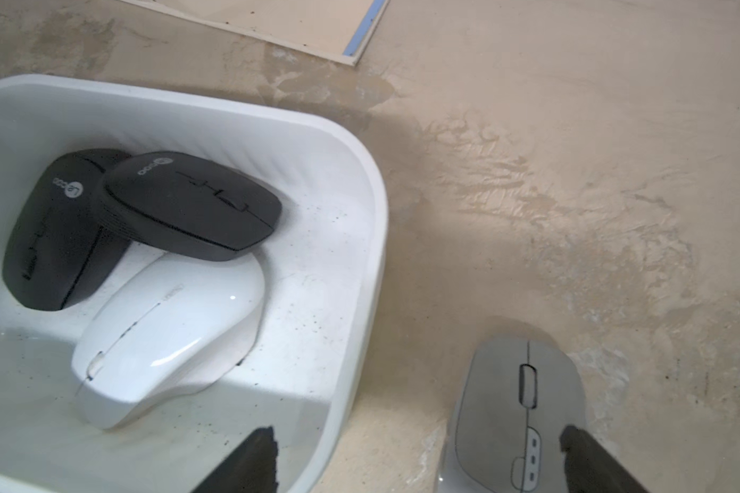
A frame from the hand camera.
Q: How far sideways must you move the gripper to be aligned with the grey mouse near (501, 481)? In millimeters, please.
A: From here, 33mm to the right.
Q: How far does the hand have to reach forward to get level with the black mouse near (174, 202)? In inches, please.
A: Around 4.5in forward.
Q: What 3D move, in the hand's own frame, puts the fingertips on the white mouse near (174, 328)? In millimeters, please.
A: You'd move 127mm to the left, 29mm down and 84mm forward.
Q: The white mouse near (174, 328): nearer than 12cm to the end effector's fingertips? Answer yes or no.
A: No.
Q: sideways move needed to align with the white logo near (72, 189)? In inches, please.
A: 8.1in to the left or so.
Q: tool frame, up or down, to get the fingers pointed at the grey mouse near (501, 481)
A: For pointing at the grey mouse near (501, 481), the required vertical shift in the tool frame is down.
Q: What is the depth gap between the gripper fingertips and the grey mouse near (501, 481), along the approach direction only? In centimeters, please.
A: Looks like 2.9cm.
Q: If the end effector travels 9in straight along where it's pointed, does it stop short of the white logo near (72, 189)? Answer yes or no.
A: No.
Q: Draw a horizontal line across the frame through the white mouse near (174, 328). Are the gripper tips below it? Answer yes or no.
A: Yes.
